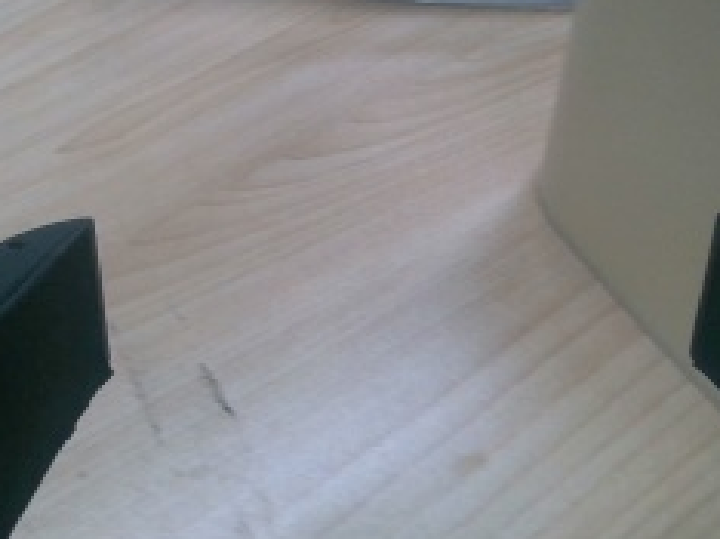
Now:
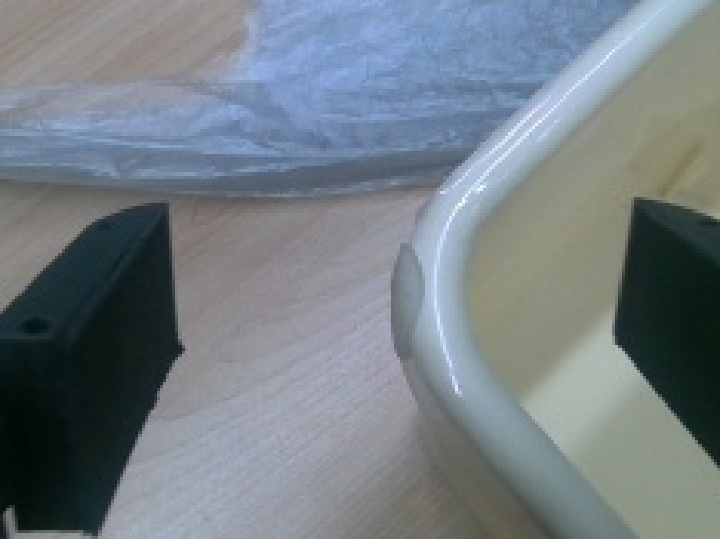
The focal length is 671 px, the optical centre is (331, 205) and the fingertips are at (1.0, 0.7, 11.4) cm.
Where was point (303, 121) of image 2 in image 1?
out of view
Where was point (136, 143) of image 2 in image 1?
out of view
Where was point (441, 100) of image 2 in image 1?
out of view
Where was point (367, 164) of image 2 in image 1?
out of view
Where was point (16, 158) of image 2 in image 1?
out of view
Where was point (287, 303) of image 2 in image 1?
[416, 84]
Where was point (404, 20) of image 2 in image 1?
out of view
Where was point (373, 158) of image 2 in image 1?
out of view
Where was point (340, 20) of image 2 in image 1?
out of view
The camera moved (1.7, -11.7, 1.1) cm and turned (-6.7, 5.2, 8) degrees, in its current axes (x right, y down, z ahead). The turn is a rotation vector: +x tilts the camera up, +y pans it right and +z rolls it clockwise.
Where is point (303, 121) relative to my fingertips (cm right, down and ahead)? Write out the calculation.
Same point in image 1: out of view, so can't triangulate
Depth ≈ 26.1 cm
Right of the camera = (x - centre x) · depth / focal length = (303 - 331) · 26.1 / 671 = -1.1 cm
Down from the camera = (y - centre y) · depth / focal length = (121 - 205) · 26.1 / 671 = -3.3 cm
From the fingertips = (right, down, depth) - fingertips = (-1.1, -3.3, 26.1) - (1.0, 0.7, 11.4) = (-2.1, -4.0, 14.7) cm
Between the fingers? no
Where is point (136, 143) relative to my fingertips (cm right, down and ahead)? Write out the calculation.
Same point in image 1: out of view, so can't triangulate
Depth ≈ 25.1 cm
Right of the camera = (x - centre x) · depth / focal length = (136 - 331) · 25.1 / 671 = -7.3 cm
Down from the camera = (y - centre y) · depth / focal length = (143 - 205) · 25.1 / 671 = -2.3 cm
From the fingertips = (right, down, depth) - fingertips = (-7.3, -2.3, 25.1) - (1.0, 0.7, 11.4) = (-8.3, -3.0, 13.7) cm
Between the fingers? no
